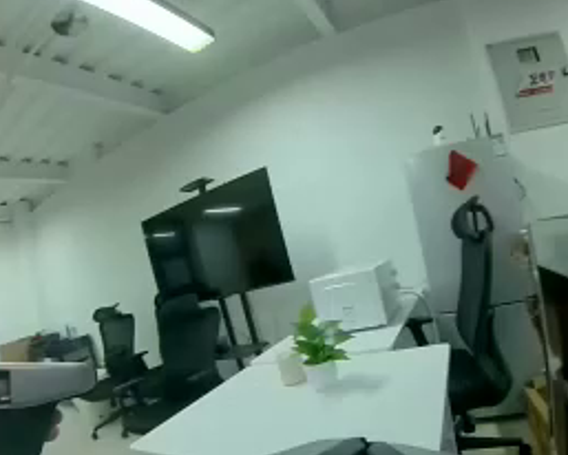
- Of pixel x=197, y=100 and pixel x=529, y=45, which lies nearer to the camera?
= pixel x=529, y=45
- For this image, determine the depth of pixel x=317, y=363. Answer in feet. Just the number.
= 2.8
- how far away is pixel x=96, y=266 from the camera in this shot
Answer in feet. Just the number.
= 13.2
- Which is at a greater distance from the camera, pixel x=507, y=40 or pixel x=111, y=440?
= pixel x=111, y=440
